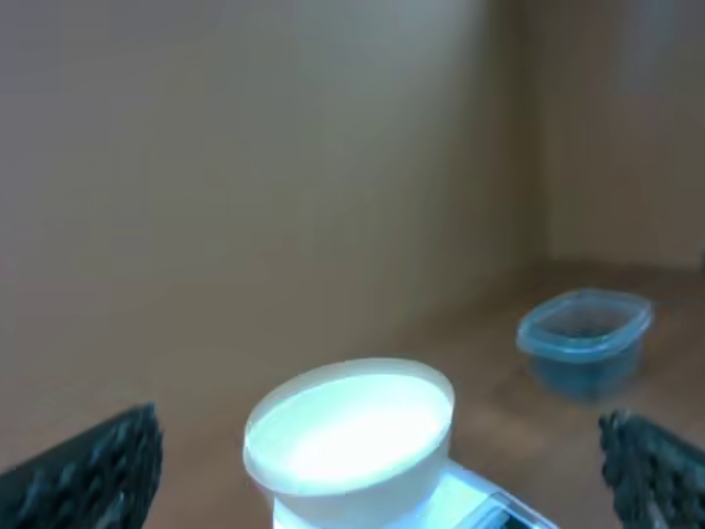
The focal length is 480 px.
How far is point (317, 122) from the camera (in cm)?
70.8
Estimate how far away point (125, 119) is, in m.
0.55
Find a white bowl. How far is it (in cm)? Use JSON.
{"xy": [381, 438], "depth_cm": 36.0}
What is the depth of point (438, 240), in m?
0.89
